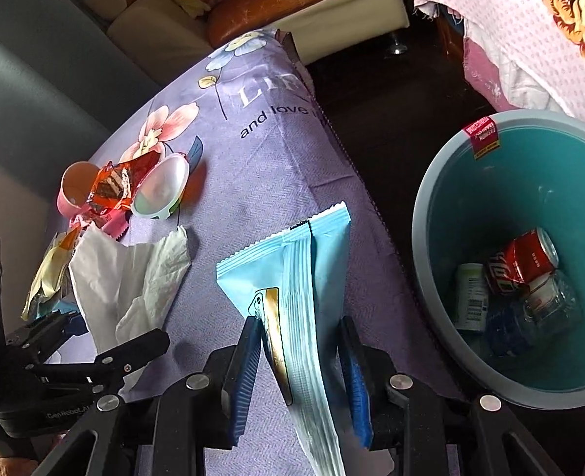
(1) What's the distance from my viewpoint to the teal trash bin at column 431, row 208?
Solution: 20.4 centimeters.
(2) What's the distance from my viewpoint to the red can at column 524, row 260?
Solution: 27.5 centimeters.
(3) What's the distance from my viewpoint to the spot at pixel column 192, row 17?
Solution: 89.4 centimeters.
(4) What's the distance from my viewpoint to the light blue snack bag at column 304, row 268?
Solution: 11.2 centimeters.
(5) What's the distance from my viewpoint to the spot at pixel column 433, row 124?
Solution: 78.1 centimeters.
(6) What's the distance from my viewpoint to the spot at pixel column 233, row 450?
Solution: 13.9 centimeters.
